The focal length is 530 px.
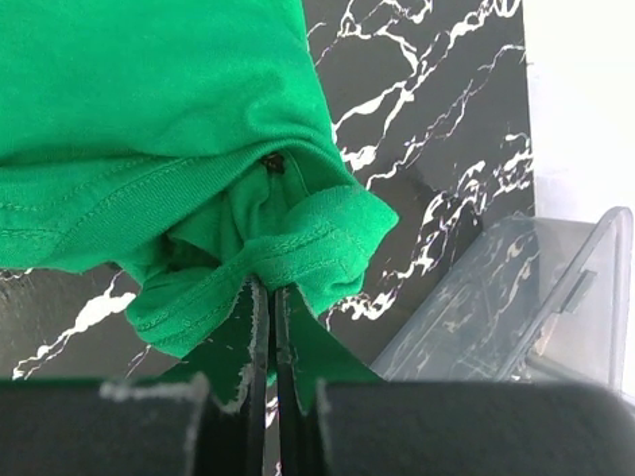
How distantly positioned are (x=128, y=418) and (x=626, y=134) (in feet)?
1.45

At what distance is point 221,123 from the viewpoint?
168mm

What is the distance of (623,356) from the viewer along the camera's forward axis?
1.608 feet

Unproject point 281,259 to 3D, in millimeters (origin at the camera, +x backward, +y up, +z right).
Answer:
(-137, -6, -10)

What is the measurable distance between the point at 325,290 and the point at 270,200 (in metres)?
0.04

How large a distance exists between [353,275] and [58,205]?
9.0 cm

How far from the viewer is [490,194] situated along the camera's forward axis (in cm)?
42.2

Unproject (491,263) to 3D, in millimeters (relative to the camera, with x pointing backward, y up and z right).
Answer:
(-389, -18, 124)

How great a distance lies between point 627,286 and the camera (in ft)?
1.37

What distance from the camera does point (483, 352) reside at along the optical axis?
32.2 centimetres

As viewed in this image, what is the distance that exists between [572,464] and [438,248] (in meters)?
0.36

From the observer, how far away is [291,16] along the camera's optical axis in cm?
19.3

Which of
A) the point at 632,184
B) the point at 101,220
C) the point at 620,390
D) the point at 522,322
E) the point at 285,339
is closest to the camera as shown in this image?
the point at 285,339

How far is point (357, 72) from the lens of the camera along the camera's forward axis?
0.28 metres

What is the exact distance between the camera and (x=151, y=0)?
0.17 m

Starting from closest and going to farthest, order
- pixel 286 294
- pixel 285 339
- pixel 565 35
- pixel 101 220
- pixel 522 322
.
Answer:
pixel 285 339
pixel 286 294
pixel 101 220
pixel 522 322
pixel 565 35

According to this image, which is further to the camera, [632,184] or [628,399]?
[628,399]

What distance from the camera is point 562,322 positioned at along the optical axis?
55.3 centimetres

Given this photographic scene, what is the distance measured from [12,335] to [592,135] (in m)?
0.41

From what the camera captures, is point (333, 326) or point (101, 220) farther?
point (333, 326)

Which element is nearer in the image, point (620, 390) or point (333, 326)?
point (333, 326)

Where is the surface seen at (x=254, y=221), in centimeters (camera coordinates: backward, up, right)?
(-16.4, 0.5, -2.0)

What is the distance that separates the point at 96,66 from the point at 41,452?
0.510ft
